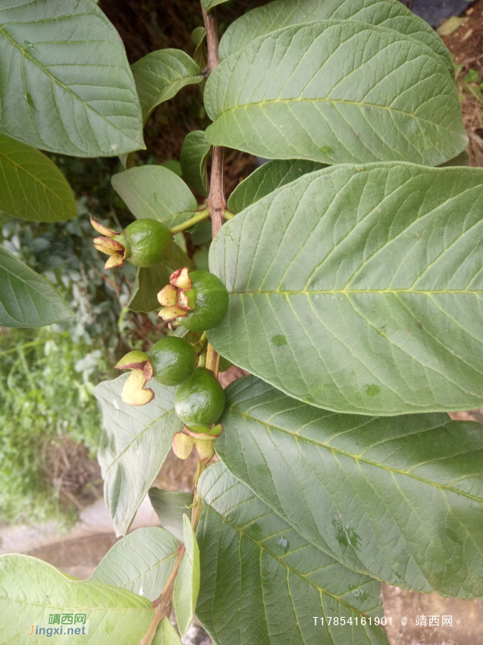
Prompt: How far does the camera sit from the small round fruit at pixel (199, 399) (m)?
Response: 0.189m

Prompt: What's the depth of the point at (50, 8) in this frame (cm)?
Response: 19.9cm

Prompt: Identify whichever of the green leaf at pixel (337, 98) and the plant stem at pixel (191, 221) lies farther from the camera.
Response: the plant stem

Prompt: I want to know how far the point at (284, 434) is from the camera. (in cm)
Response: 19.4cm

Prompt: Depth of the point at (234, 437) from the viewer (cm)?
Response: 20.1cm

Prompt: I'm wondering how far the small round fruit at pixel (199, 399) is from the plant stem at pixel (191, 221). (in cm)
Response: 8.8cm

